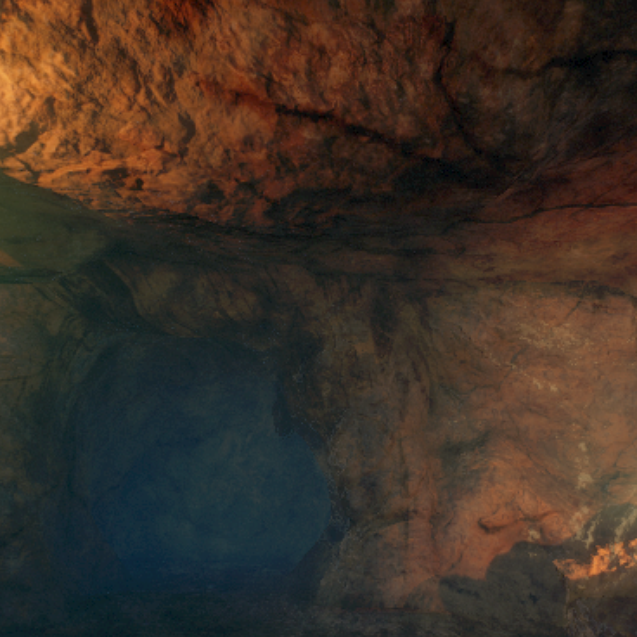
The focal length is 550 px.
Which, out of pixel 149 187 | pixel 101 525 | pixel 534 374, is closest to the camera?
pixel 149 187

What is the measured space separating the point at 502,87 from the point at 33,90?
3.63 metres

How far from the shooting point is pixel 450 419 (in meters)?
10.2

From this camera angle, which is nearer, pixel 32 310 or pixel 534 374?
pixel 32 310

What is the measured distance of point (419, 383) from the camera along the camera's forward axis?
32.4 feet

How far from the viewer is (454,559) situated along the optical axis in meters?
8.63

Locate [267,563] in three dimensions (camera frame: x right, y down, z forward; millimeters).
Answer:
(-1398, 6916, 15228)

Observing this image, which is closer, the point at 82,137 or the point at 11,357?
the point at 82,137

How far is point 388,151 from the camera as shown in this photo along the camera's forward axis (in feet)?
15.9

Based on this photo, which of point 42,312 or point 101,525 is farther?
point 101,525

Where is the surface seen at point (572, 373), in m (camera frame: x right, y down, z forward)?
(4.57, 1.01, 9.60)

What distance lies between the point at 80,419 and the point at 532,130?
10.4 m

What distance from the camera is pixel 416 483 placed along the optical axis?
9.04 metres

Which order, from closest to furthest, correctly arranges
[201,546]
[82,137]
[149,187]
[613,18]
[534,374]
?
1. [613,18]
2. [82,137]
3. [149,187]
4. [534,374]
5. [201,546]

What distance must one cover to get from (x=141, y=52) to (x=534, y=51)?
2.95 m

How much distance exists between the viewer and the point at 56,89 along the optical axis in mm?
4693

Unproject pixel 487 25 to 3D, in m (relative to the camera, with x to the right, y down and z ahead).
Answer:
(1.17, -1.99, 3.86)

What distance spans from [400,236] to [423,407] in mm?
3885

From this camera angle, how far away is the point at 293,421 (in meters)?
12.6

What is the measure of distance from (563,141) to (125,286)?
677 centimetres

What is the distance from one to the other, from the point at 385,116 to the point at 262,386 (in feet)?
37.1

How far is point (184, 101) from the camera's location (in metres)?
4.80

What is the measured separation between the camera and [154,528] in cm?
1650
